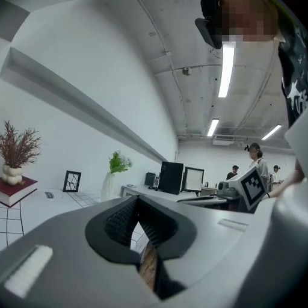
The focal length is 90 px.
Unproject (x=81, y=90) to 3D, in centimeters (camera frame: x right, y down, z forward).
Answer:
(-49.0, -45.9, 43.1)

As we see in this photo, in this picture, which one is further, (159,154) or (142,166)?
(159,154)

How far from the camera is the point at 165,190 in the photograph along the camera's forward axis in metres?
1.430

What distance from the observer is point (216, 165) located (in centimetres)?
396.4

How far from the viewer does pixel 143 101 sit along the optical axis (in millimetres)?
1253

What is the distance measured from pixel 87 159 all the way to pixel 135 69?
1346 millimetres

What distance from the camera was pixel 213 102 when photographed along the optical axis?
238.6 cm

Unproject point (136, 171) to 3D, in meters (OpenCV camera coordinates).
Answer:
(-0.286, 0.283, 1.453)

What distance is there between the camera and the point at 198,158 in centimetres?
424.7

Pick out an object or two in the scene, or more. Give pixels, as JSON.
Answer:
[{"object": "white desk", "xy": [148, 191]}]

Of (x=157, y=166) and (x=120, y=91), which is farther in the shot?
(x=157, y=166)

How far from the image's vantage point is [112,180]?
47.1 centimetres

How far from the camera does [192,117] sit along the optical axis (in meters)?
3.299

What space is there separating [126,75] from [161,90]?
1475 millimetres

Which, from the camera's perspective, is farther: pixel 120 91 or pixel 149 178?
pixel 149 178

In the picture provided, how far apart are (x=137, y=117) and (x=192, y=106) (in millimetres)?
2453

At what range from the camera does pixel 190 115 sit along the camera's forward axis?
3.186 m

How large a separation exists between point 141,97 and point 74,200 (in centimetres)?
139.5
